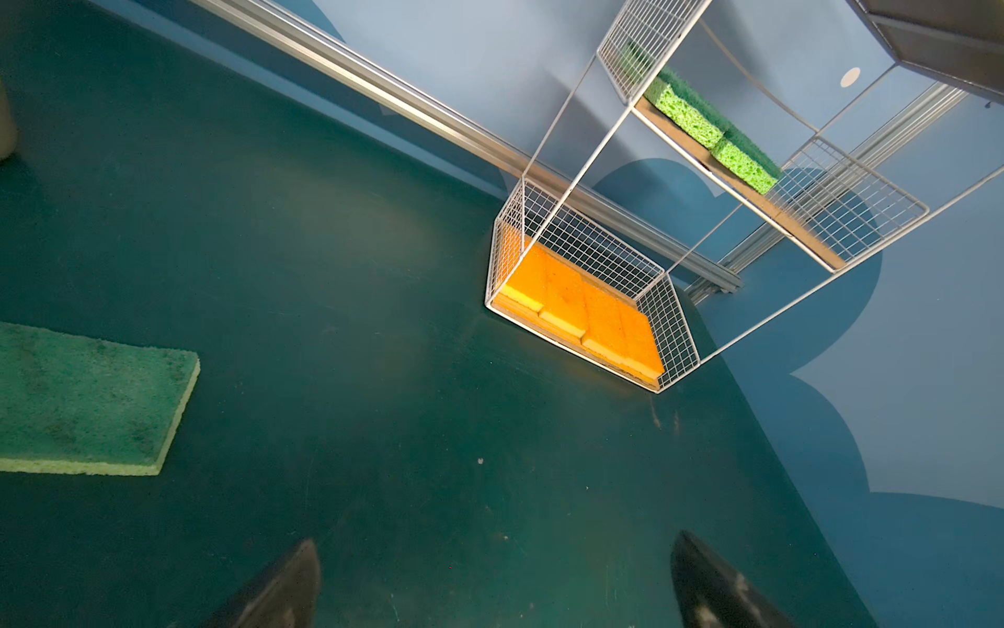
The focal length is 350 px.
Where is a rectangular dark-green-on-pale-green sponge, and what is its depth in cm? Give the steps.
Location: (92, 397)
Edge pixels: (93, 473), (100, 339)
Size in the image = √((100 - 93)² + (473 - 339)²) = 134 px
Physical size ≈ 7.4 cm
Distance = focal length · physical size / size in the image = 350 · 7.4 / 134 = 19.3 cm
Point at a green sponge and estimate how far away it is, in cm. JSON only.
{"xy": [737, 153], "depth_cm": 29.4}
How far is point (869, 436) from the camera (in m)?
0.531
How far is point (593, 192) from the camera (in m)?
0.588
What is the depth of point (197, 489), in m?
0.205
